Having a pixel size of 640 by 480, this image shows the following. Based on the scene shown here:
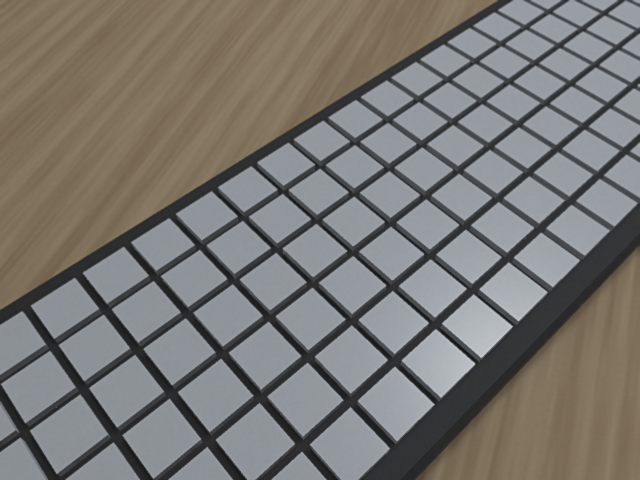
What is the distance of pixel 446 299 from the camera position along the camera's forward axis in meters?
0.194

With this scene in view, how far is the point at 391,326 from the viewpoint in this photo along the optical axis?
18.8cm

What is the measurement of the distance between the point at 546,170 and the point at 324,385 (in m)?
0.123

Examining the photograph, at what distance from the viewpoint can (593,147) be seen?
23.5 centimetres

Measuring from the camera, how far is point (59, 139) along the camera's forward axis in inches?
10.26

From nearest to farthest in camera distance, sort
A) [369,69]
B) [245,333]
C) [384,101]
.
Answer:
[245,333]
[384,101]
[369,69]

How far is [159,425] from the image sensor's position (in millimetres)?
170

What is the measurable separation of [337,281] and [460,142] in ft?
0.272

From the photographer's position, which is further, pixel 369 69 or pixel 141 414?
pixel 369 69

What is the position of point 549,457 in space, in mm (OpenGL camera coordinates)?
(71, -67, -181)

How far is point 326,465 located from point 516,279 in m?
0.088

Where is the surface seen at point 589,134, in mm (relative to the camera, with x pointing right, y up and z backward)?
(110, 43, -239)

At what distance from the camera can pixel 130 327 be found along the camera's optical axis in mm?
188

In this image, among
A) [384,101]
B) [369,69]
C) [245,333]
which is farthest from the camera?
[369,69]

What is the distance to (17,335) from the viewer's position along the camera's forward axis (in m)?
0.186

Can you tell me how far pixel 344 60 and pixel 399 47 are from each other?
0.030 meters

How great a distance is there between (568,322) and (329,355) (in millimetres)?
89

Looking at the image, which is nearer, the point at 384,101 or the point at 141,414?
the point at 141,414

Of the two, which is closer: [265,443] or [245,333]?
[265,443]

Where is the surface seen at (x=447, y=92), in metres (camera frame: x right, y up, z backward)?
(0.055, 0.064, -0.254)

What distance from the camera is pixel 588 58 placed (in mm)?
267

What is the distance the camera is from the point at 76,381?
18.0cm

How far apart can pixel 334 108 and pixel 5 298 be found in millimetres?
149
